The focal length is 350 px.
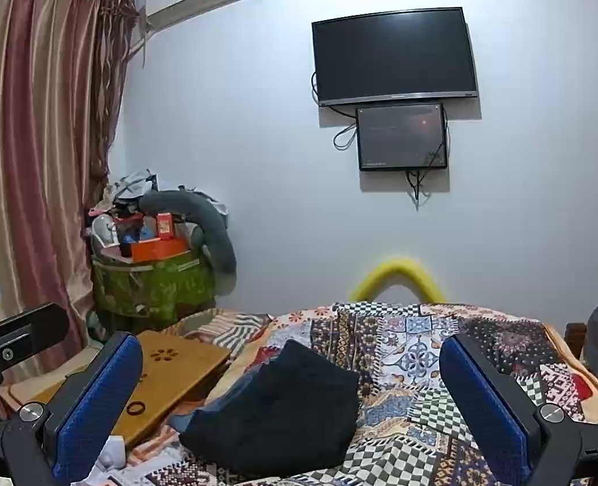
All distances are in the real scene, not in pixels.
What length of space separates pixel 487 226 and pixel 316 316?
3.204ft

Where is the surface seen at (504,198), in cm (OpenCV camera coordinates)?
(91.3, -19.4, 138.2)

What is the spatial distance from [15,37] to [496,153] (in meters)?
2.435

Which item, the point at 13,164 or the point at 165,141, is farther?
the point at 165,141

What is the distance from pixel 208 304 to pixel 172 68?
142.1cm

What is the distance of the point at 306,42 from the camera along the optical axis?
1.559m

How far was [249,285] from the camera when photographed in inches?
76.04

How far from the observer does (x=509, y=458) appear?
66 mm

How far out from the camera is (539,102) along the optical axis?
4.033ft

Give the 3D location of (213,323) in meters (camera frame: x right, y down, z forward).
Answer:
(-0.295, 0.279, 1.195)

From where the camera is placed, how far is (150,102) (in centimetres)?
195.8

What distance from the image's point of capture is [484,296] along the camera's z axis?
1.498 metres

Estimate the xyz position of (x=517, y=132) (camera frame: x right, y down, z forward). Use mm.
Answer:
(968, -480, 1301)

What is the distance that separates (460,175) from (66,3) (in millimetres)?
2406

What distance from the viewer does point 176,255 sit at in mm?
1670

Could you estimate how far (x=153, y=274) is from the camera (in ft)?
5.145

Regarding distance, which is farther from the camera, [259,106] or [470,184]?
[259,106]

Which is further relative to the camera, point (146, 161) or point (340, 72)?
point (146, 161)

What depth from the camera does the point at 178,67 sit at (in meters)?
1.847

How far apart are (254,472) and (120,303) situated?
1.504 m

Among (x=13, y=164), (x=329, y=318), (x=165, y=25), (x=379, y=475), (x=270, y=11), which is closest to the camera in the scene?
(x=379, y=475)

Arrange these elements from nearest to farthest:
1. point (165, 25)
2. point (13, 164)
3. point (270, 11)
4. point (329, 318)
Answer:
point (329, 318), point (13, 164), point (270, 11), point (165, 25)

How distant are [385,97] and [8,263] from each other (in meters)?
1.872
